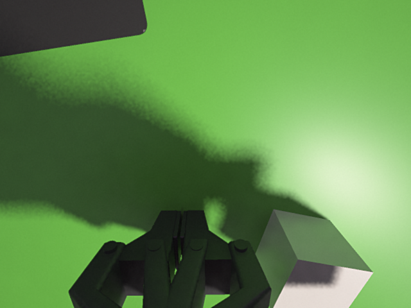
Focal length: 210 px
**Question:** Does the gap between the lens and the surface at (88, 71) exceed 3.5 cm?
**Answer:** Yes

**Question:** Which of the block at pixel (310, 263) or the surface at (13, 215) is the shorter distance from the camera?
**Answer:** The block at pixel (310, 263)

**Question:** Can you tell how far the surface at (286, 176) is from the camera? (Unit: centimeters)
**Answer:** 8.9 cm

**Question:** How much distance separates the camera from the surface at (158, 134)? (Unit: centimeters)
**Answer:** 8.2 cm

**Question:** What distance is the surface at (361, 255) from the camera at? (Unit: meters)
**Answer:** 0.105 m

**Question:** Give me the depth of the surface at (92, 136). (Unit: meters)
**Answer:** 0.083 m

